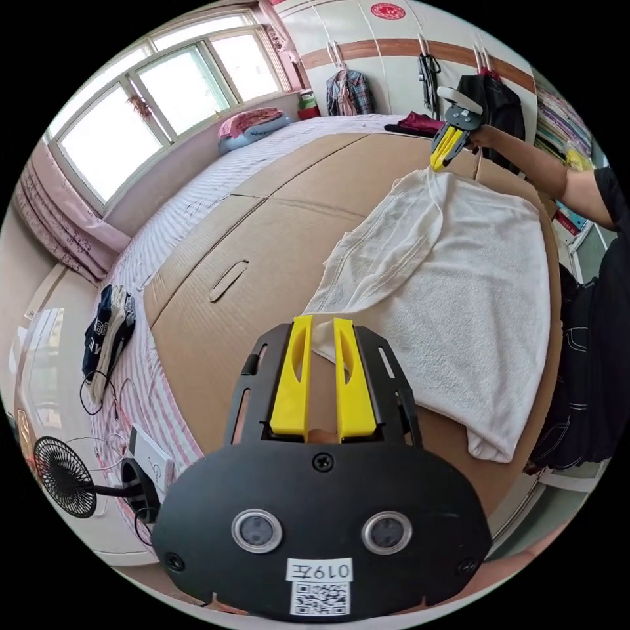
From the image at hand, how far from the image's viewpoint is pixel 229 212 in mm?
651

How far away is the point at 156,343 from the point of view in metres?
0.461

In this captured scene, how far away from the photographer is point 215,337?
0.387 m

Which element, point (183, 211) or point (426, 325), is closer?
point (426, 325)

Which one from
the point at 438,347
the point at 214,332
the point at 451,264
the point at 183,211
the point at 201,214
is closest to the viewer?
the point at 438,347

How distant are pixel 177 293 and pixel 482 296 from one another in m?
0.817

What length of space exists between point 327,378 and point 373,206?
0.436m

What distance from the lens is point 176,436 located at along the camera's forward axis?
31.9cm

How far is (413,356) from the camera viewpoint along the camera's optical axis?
253mm

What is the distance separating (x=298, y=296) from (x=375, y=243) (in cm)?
19.5

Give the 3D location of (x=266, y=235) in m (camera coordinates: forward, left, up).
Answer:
(0.491, 0.152, 0.242)

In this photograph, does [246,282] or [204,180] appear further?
[204,180]

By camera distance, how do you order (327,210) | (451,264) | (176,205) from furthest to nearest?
(176,205)
(327,210)
(451,264)

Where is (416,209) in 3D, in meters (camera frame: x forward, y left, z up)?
(0.374, -0.242, 0.270)

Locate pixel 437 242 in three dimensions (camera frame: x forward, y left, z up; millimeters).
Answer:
(319, -248, 159)

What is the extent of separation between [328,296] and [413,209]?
316mm

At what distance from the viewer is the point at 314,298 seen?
347mm

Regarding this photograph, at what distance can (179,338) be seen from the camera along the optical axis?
0.427 meters

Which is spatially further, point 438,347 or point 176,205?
point 176,205

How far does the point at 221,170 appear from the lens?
124.1cm

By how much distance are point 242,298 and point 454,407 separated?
1.500 feet

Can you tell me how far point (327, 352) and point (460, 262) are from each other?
309mm

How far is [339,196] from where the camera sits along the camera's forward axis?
483 mm
